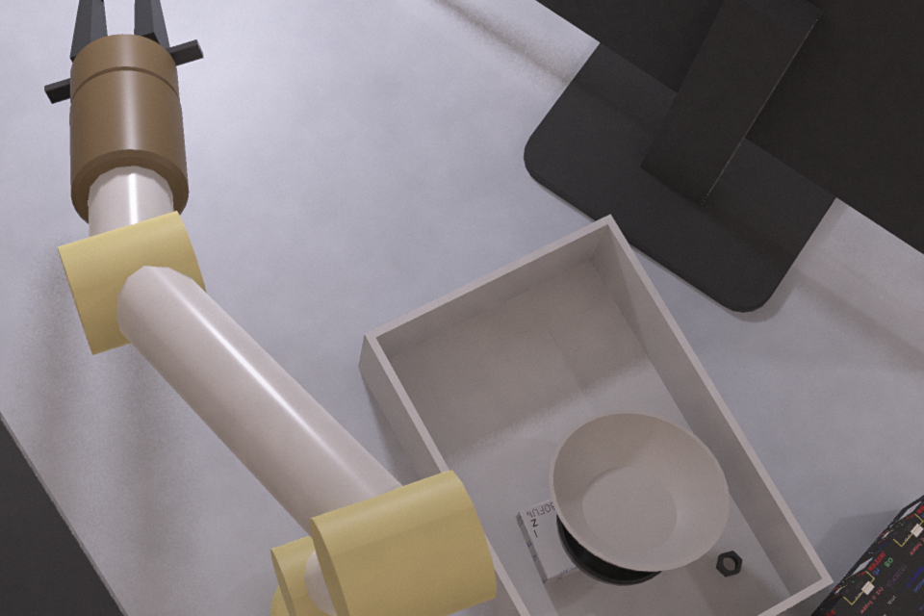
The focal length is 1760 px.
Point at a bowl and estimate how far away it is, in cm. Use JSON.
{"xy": [638, 490], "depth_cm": 122.0}
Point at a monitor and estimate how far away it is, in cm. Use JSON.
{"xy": [731, 88], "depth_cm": 118.6}
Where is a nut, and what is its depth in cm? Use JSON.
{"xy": [734, 558], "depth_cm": 125.9}
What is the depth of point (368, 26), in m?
1.377
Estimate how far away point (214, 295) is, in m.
1.289
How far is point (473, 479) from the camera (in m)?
1.262
